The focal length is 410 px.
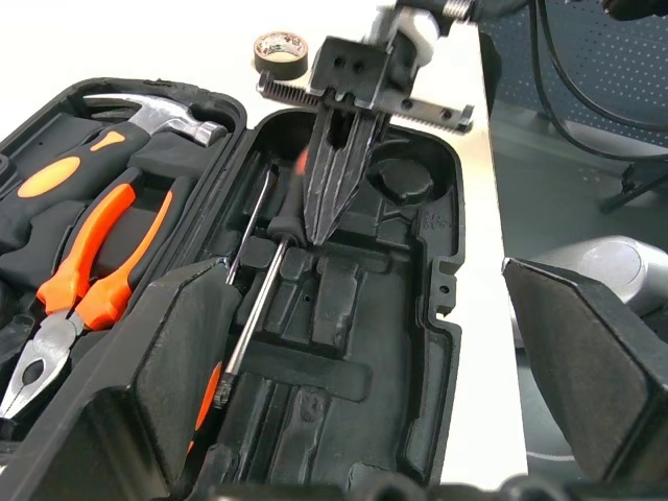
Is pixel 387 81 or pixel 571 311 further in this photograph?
pixel 387 81

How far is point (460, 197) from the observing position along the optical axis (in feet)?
0.805

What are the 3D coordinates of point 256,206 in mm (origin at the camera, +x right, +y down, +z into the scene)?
(-46, -26, 243)

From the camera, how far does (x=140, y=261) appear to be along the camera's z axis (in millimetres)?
211

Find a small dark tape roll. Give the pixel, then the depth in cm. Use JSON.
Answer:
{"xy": [282, 52], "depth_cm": 35.6}

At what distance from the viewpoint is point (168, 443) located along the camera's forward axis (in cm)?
6.8

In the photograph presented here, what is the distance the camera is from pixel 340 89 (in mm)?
208

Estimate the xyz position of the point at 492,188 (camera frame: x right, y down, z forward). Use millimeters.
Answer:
(111, -44, 290)

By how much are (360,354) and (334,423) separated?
0.036 meters

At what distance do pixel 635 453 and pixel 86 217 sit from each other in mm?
249

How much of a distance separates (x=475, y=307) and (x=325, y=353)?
0.299ft

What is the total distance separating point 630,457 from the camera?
0.203ft

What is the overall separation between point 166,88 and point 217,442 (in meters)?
0.240

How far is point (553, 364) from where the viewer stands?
8.1cm

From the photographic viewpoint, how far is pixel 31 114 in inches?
11.34

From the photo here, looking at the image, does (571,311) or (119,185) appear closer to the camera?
(571,311)

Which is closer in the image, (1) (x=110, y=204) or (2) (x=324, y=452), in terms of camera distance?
(2) (x=324, y=452)

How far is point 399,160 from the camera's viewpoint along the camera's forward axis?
10.86 inches
